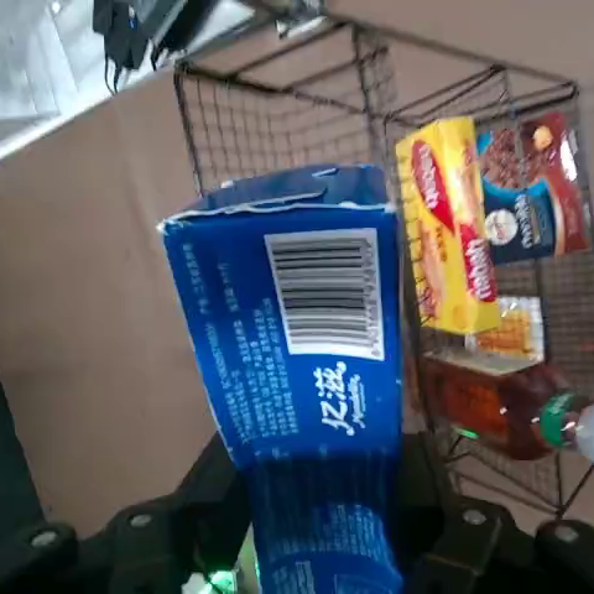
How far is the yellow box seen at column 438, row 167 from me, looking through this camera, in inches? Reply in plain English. The camera sees the yellow box seen at column 438, row 167 at a depth of 17.2 in.
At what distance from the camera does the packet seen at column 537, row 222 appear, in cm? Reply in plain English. The z-distance from the camera to the packet seen at column 537, row 222 is 54.9 cm.
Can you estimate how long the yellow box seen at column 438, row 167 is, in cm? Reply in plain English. The length of the yellow box seen at column 438, row 167 is about 19.5 cm.
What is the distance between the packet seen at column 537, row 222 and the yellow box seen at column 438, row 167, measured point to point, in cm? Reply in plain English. Going straight from the packet seen at column 537, row 222 to the yellow box seen at column 438, row 167 covers 17.7 cm.
